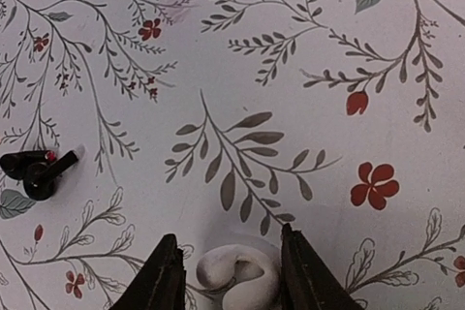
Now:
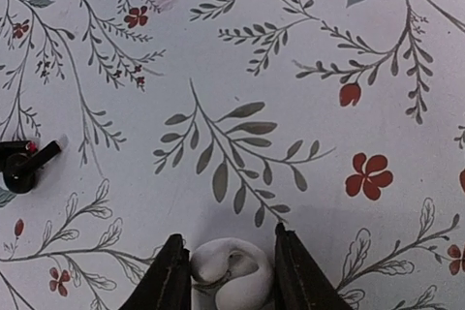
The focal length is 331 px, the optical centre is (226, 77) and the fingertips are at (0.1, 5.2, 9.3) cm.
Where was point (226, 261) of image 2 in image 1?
[233, 267]
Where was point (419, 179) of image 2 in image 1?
[426, 189]
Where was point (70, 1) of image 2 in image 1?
[87, 15]
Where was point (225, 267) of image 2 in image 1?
[231, 273]
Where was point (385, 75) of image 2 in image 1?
[393, 82]
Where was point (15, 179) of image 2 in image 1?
[34, 187]
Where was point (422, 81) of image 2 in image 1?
[432, 88]
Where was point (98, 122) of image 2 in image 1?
[113, 132]
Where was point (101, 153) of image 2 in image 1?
[115, 162]
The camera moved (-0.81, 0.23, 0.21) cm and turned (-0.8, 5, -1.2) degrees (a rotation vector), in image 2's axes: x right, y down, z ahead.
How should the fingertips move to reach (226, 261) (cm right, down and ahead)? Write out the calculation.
Same point in image 1: (233, 267)
Lens distortion: large, but it mostly cancels out here
Corrected for the turn = (233, 267) rotated by (0.8, -5, 1.2) degrees = (200, 261)
Shift in x = 200 - 226 = -26 px
Pixels from centre = 200 - 226 = -26 px
Depth = (focal length * move right - pixels from centre * move ahead) / shift = (331 * (-0.81) - (-26) * 0.21) / (-26) = (-268.11 - (-5.46)) / (-26) = -262.65 / (-26) = 10.1 cm
Right of the camera: about 0.0 cm
Down from the camera: about 6.3 cm
Offset = (right, down, depth) - fingertips = (0.0, 6.3, 10.1) - (0.1, 5.2, 9.3) = (-0.1, 1.1, 0.8) cm
Is that point where the fingertips would close? maybe
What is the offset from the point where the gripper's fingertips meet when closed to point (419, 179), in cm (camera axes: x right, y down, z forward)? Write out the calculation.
Same point in image 1: (426, 189)
Lens distortion: large, but it mostly cancels out here
Corrected for the turn = (426, 189) rotated by (0.8, -5, 1.2) degrees = (385, 182)
Shift in x = 385 - 419 = -34 px
Pixels from centre = 385 - 226 = 159 px
Depth = (focal length * move right - pixels from centre * move ahead) / shift = (331 * (-0.81) - 159 * 0.21) / (-34) = (-268.11 - 33.39) / (-34) = -301.5 / (-34) = 8.9 cm
Right of the camera: about 6.1 cm
Down from the camera: about 3.2 cm
Offset = (right, down, depth) - fingertips = (6.1, 3.2, 8.9) - (0.1, 5.2, 9.3) = (6.0, -2.0, -0.4) cm
Is that point where the fingertips would close? no
